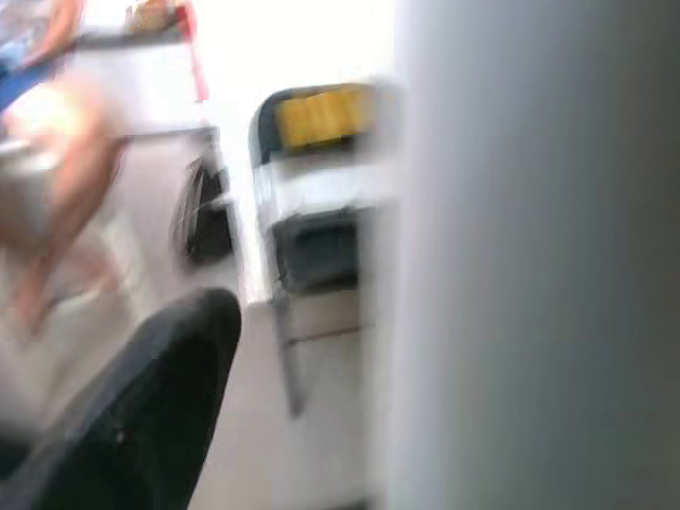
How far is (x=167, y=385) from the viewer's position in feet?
0.22

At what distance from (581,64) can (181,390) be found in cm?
12.0

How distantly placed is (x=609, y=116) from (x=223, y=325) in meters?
0.11

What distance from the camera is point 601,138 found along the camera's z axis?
0.362ft

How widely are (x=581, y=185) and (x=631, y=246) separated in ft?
0.07

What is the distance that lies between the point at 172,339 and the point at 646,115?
0.386 feet

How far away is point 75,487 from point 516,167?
0.12 m

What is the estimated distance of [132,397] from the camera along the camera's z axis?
61mm

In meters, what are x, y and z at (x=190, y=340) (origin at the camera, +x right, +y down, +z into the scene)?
(-0.025, 0.014, 0.073)

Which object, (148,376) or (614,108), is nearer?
(148,376)

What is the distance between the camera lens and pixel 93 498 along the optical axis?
0.182 ft

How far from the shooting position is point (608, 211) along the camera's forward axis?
112 mm

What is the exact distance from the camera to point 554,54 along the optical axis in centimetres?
11.4

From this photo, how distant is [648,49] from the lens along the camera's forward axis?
0.343 ft

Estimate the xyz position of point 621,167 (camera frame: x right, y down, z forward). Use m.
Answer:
(0.071, -0.022, 0.109)

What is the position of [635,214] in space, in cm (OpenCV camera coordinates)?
(7.4, -1.0, 10.9)

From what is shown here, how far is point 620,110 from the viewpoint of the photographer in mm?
108

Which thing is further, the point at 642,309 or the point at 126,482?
the point at 642,309

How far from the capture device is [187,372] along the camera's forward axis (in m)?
0.07

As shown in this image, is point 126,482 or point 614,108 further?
point 614,108
